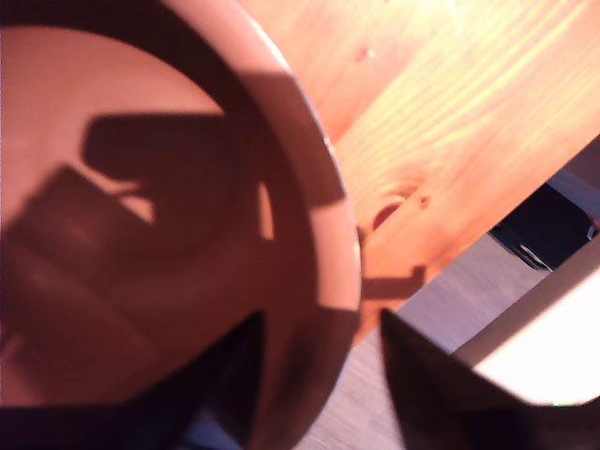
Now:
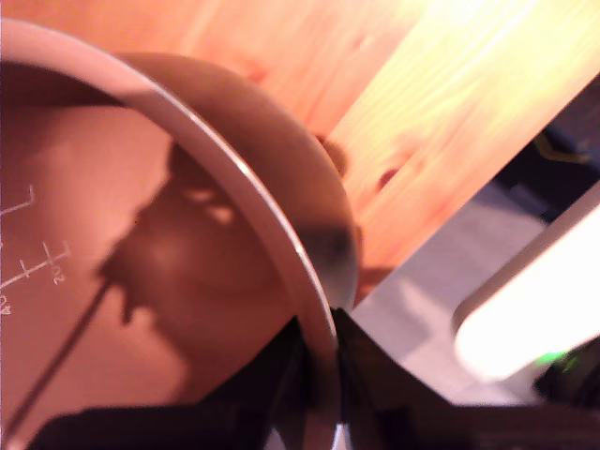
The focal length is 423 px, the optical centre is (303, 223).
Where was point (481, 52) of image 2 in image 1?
[505, 75]
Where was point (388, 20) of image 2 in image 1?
[400, 27]
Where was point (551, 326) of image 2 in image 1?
[553, 376]
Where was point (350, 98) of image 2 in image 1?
[347, 121]
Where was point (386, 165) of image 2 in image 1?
[385, 201]
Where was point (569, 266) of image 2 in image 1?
[578, 314]
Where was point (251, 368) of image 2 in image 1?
on the gripper
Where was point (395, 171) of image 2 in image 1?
[395, 207]
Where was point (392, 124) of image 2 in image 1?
[395, 153]
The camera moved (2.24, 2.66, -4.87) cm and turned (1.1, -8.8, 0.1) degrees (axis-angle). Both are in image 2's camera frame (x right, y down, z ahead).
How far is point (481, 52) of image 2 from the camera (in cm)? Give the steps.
Match in image 1: (505, 75)
Lens distortion: small
Without the rotation = (505, 75) rotated by (-1.1, 8.8, -0.1) degrees = (590, 70)
Parallax in x = 590 − 481 = 109 px
Pixels from centre = 590 − 303 = 287 px
Depth = (focal length × move right − pixels from centre × move ahead) ÷ parallax = (423 × 2.24 − 287 × (-4.87)) ÷ 109 = (947.52 − (-1397.69)) ÷ 109 = 2345.21 ÷ 109 = 21.5 cm
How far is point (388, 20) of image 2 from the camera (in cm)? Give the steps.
Match in image 1: (400, 27)
Lens distortion: small
Without the rotation = (400, 27) rotated by (-1.1, 8.8, -0.1) degrees = (470, 27)
Parallax in x = 470 − 388 = 82 px
Pixels from centre = 470 − 303 = 167 px
Depth = (focal length × move right − pixels from centre × move ahead) ÷ parallax = (423 × 2.24 − 167 × (-4.87)) ÷ 82 = (947.52 − (-813.29)) ÷ 82 = 1760.81 ÷ 82 = 21.5 cm
